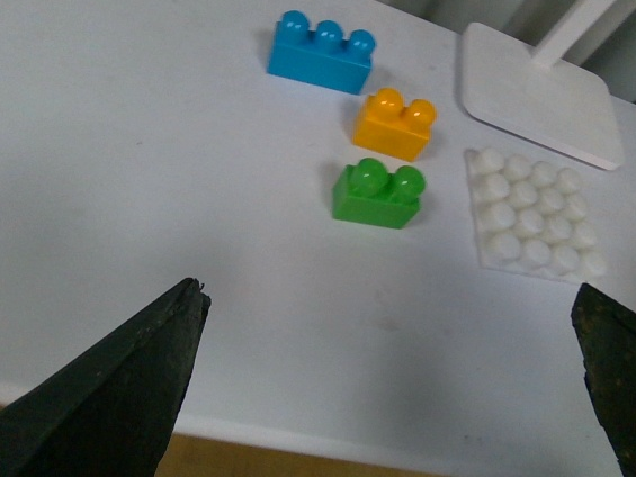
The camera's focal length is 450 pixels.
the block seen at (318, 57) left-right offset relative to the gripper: 3.2 cm left
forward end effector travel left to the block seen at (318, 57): 35.3 cm
